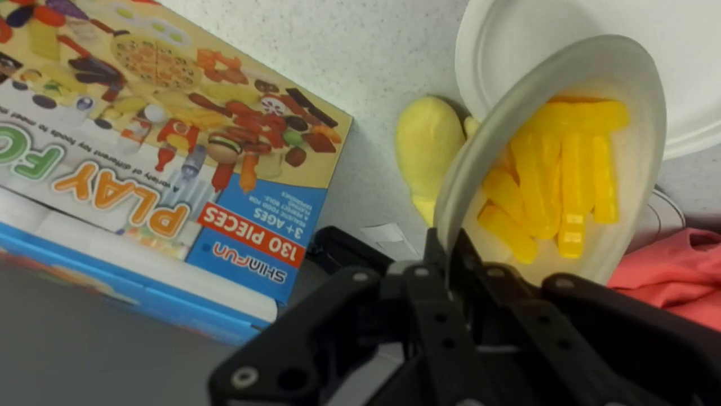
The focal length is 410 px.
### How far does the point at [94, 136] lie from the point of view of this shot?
Looks like 9.2 in.

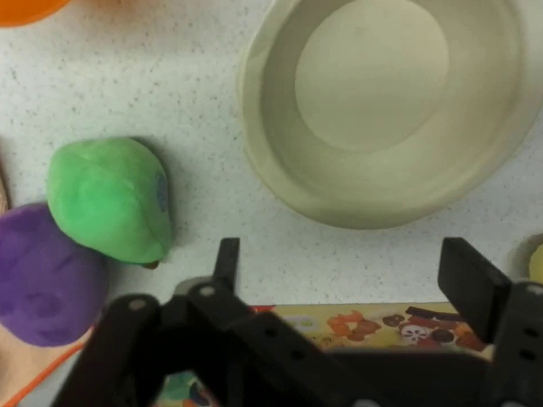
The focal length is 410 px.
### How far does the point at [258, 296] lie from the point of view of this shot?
Looks like 12.6 in.

